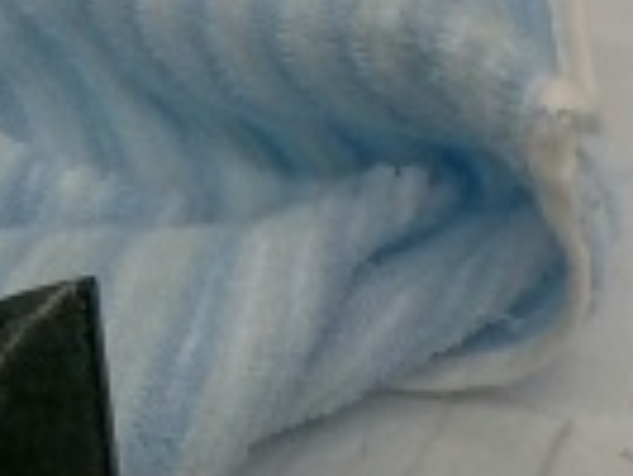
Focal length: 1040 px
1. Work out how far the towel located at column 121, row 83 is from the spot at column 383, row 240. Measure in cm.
7 centimetres
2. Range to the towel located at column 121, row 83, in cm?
21 centimetres
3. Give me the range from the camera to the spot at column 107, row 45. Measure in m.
0.21 metres
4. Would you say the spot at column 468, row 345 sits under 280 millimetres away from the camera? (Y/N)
Y
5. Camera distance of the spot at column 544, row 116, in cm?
14 centimetres
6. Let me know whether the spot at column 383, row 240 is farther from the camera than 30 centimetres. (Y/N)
N
